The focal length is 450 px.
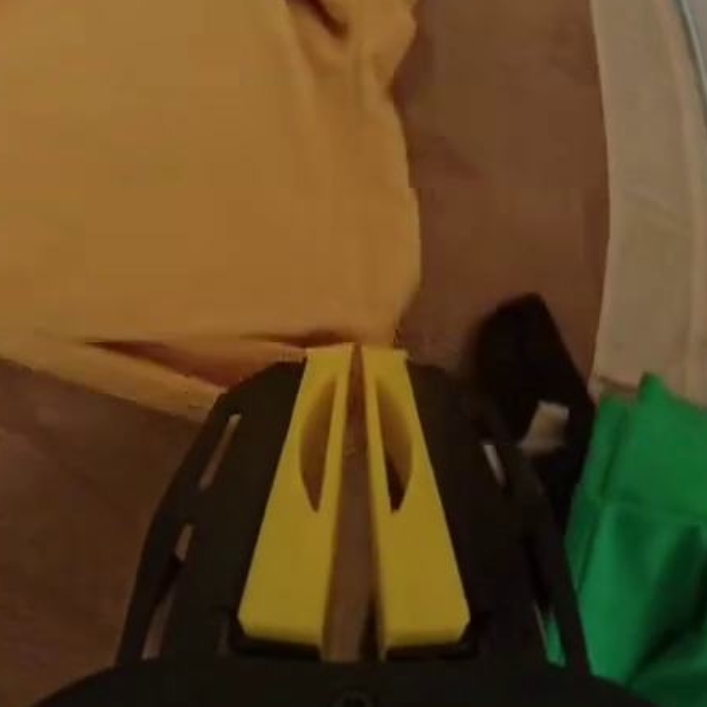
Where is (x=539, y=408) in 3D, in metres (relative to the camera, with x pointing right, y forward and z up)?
(0.113, 0.262, -0.033)

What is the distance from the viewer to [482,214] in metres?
0.308

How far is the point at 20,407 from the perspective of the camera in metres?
0.235

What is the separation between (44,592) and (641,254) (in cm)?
52.0

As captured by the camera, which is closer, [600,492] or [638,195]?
[600,492]

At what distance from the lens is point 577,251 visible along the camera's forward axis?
32.5 centimetres

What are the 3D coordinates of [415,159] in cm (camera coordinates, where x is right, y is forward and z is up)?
(4.4, 30.1, 13.6)

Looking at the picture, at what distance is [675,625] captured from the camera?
0.597 feet

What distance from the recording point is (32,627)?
22.2cm

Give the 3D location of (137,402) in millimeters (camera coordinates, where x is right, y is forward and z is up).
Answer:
(-127, 248, -29)

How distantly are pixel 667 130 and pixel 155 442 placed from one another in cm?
53.5

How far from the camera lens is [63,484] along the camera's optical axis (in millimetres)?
238

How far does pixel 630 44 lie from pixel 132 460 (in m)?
0.603

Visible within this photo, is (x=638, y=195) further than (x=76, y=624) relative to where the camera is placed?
Yes

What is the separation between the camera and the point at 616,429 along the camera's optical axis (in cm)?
20.2

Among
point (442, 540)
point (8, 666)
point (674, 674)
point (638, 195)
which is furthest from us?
point (638, 195)

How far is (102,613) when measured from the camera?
234mm

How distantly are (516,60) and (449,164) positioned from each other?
5.55 inches

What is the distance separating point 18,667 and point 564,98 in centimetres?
61.7

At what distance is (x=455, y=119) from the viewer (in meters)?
0.311

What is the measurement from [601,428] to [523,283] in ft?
0.448

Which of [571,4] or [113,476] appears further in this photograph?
[571,4]

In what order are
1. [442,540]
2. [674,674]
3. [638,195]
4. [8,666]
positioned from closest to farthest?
[442,540] < [674,674] < [8,666] < [638,195]
